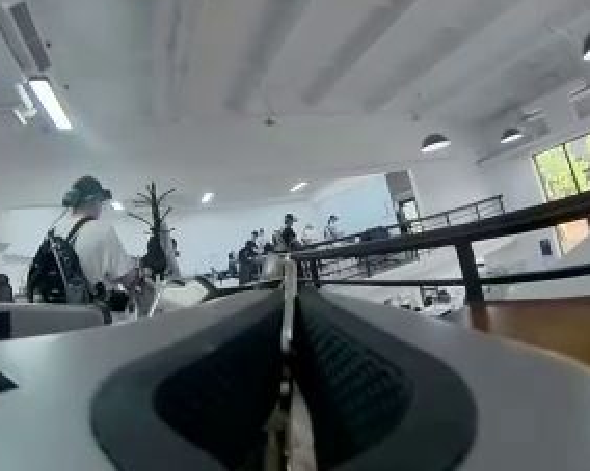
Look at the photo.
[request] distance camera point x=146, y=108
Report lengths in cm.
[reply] 431.6 cm, roughly.
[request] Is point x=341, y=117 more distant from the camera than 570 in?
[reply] no
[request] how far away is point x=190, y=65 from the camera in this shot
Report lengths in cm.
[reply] Roughly 333.7 cm from the viewpoint.
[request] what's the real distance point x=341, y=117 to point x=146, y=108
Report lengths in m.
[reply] That's roughly 3.720 m.
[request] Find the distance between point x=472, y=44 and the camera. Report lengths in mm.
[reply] 4007 mm or so.
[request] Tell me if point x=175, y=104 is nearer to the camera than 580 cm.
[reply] yes
